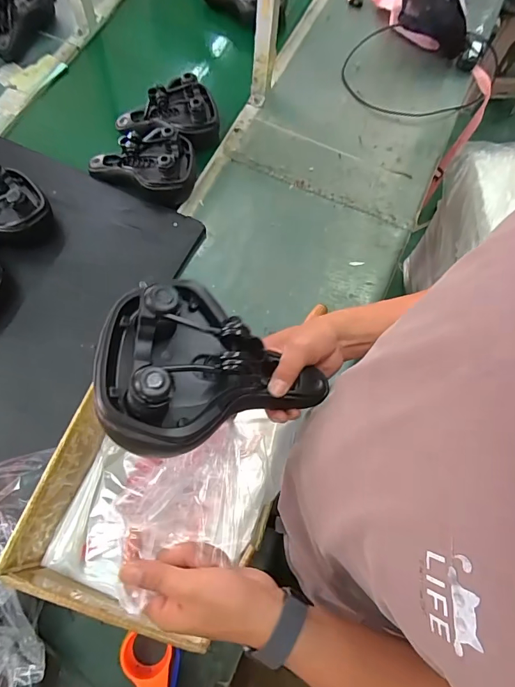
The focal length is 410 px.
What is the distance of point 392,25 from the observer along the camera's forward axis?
1.262m

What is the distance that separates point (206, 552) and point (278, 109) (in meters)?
1.142

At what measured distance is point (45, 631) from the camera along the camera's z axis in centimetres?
62.8

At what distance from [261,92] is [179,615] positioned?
48.32 inches

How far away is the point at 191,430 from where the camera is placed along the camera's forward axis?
0.377m

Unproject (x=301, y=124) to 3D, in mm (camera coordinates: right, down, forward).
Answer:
(114, -563, 1164)

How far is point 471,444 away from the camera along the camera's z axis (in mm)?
207

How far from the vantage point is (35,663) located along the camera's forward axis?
52.2 centimetres

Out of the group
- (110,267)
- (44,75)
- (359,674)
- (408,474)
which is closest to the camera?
(408,474)

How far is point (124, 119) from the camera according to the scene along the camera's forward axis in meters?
1.106

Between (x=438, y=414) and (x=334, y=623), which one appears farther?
(x=334, y=623)

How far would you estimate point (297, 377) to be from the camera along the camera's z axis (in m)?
0.455

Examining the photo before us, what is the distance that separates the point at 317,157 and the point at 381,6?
23.19 inches

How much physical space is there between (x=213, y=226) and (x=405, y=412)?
83.2 cm

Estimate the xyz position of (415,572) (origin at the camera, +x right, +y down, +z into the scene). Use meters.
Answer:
(0.089, 0.130, 0.216)

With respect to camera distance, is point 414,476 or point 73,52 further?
point 73,52

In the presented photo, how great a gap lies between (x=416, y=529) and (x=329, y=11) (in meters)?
1.569

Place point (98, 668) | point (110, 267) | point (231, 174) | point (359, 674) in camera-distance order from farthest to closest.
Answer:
1. point (231, 174)
2. point (110, 267)
3. point (98, 668)
4. point (359, 674)

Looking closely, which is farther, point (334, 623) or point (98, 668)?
point (98, 668)

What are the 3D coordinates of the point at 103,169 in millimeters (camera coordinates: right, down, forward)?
(-365, -399, 1016)

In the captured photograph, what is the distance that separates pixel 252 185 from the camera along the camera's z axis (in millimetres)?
1080

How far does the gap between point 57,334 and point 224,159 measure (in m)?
0.608

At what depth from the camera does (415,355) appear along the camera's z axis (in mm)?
285
